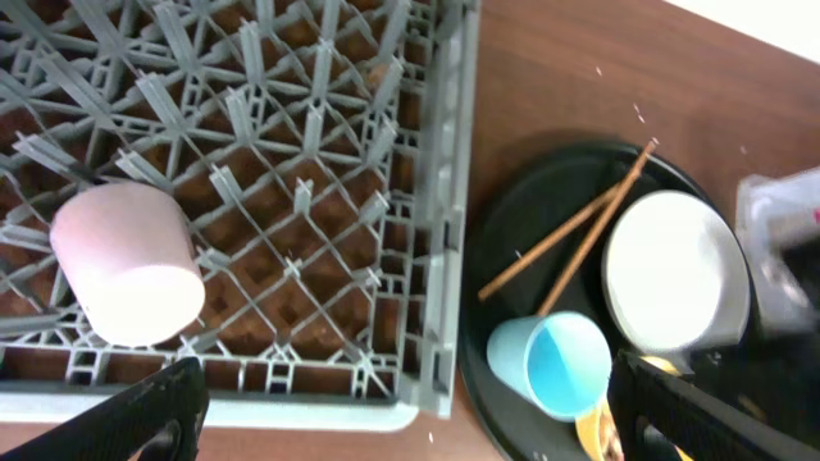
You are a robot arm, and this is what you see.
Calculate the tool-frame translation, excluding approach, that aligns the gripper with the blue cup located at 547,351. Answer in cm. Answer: 11.9 centimeters right, 18.2 centimeters down
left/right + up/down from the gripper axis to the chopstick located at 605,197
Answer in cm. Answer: 20.5 centimeters right, 8.9 centimeters down
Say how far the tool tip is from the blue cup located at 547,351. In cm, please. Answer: 30.2 centimeters
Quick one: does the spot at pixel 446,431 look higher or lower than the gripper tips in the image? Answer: lower
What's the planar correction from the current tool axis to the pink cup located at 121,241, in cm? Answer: 16.2 centimeters left, 3.4 centimeters down
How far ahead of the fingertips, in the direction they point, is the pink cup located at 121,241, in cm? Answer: 13.4 centimeters
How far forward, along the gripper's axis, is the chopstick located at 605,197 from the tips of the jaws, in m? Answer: 0.341 meters
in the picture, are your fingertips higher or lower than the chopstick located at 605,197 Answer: lower
